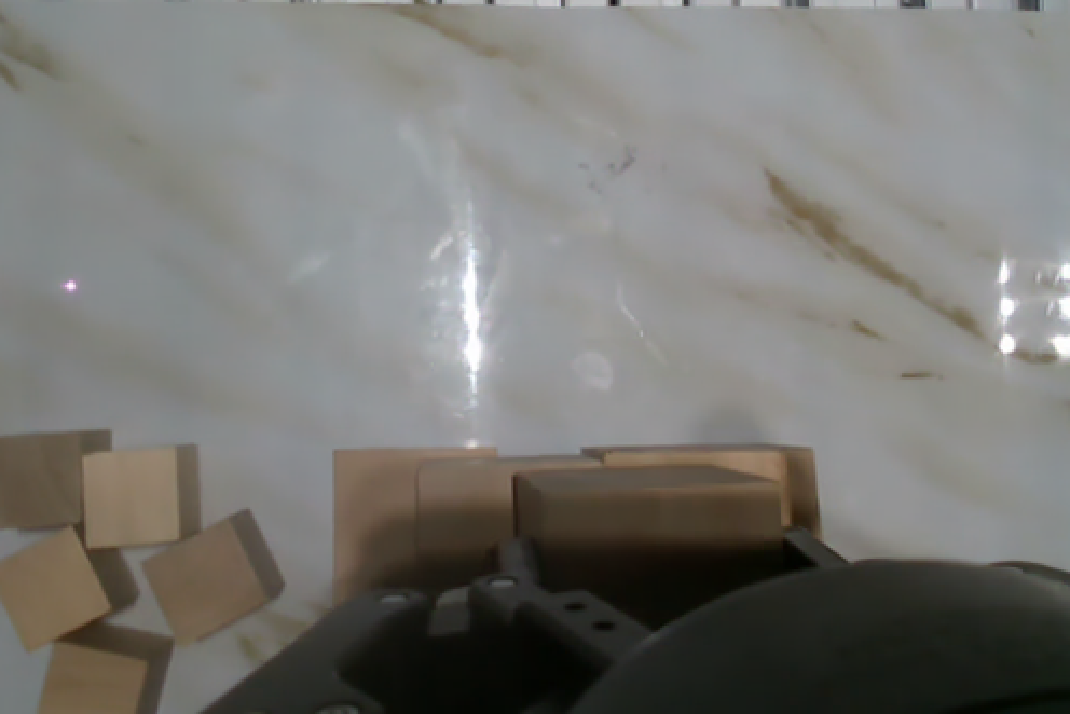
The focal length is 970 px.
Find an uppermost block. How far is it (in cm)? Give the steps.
Position in the image: (31, 458)
Endpoints: (48, 434), (51, 524)
Size in the image = √((51 - 48)² + (524 - 434)²) = 90 px
Actual size ≈ 2.8 cm
Depth = focal length · actual size / size in the image = 970 · 2.8 / 90 = 30.2 cm
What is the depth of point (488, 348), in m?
0.348
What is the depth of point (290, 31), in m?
0.355
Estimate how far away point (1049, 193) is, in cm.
36.4
